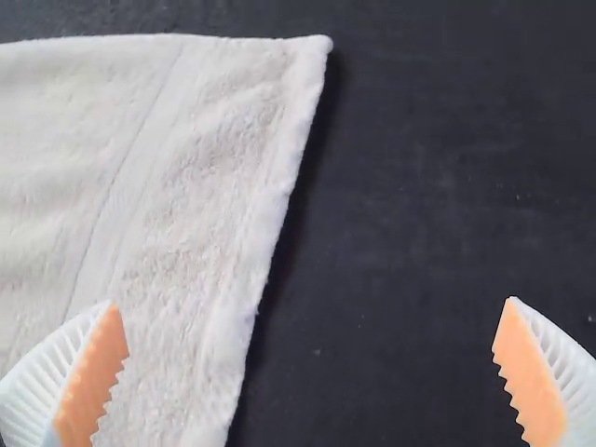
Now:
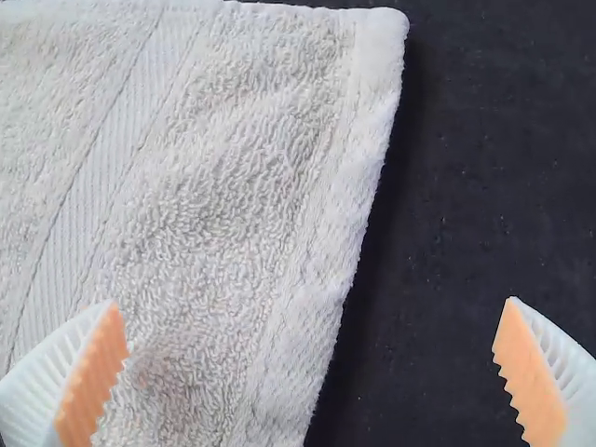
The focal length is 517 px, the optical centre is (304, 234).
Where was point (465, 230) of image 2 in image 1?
[364, 156]
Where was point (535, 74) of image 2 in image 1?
[420, 63]
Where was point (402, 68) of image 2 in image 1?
[325, 70]
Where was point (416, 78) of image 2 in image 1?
[338, 74]
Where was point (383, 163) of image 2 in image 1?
[313, 122]
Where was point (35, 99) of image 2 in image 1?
[102, 100]
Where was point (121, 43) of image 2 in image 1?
[157, 65]
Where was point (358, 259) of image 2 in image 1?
[297, 172]
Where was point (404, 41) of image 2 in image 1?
[328, 54]
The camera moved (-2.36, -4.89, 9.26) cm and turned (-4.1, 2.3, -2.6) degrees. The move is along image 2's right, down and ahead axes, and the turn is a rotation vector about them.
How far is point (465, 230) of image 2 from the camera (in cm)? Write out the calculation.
Same point in image 1: (364, 156)
Lens distortion: too large to triangulate
Depth ≈ 13.3 cm
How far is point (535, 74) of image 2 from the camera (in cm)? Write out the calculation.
Same point in image 1: (420, 63)
Lens distortion: too large to triangulate
Depth ≈ 14.8 cm
